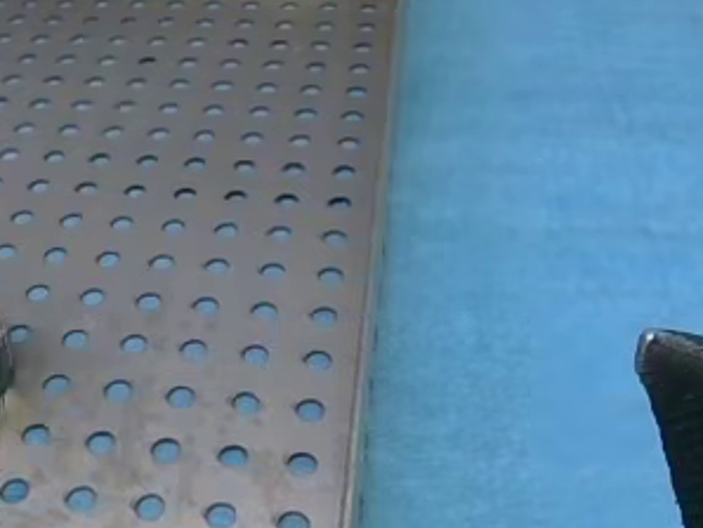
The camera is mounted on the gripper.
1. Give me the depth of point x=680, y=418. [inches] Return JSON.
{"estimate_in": 3.9}
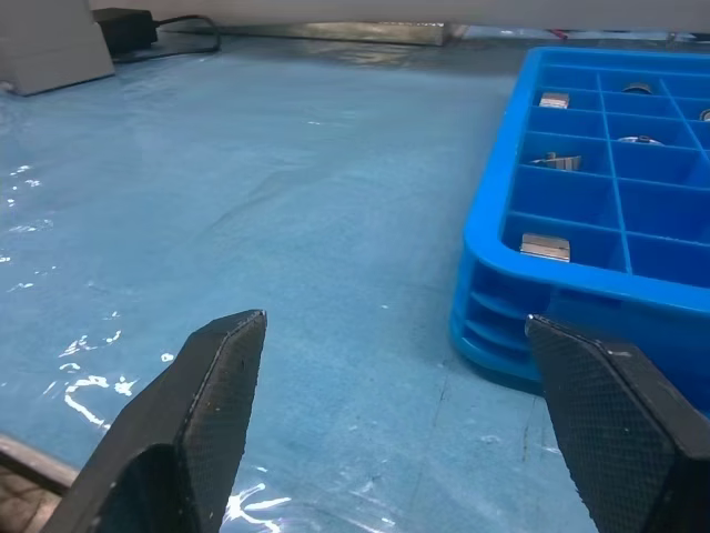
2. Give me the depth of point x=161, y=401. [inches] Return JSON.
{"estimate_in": 2.6}
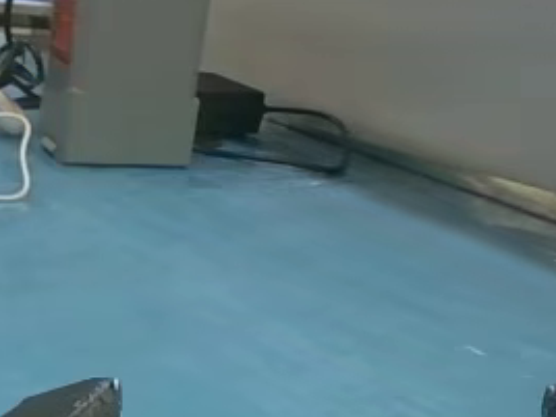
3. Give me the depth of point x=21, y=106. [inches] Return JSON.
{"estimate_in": 28.6}
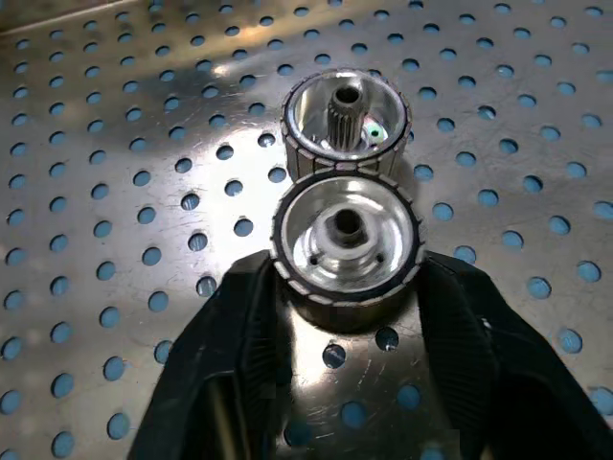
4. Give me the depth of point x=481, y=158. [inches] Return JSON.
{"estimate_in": 4.9}
